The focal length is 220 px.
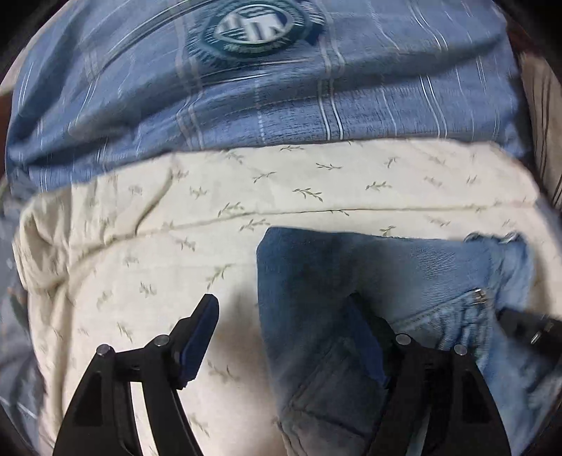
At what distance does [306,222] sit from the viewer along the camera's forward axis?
180mm

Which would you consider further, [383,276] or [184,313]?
[184,313]

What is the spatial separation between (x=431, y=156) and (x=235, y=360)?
29.3 centimetres

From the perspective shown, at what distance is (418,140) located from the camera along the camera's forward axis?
0.699ft

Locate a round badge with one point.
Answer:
(251, 27)

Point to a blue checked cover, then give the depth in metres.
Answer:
(316, 112), 0.210 metres

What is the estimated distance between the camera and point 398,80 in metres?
0.185

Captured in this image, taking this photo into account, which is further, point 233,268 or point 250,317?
point 233,268

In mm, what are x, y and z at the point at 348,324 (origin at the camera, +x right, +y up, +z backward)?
(35, -42, -99)

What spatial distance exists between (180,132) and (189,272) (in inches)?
6.30

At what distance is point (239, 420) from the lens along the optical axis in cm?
10.4

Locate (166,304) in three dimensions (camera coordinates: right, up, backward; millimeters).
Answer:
(-96, -53, -159)

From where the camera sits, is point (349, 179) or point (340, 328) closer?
point (340, 328)

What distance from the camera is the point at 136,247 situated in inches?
7.71

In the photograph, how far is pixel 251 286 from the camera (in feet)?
0.516

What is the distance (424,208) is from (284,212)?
0.449 feet

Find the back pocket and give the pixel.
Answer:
[334,386]

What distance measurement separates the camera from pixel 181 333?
0.258 feet

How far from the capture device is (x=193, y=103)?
0.186 m

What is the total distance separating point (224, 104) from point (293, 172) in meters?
0.107
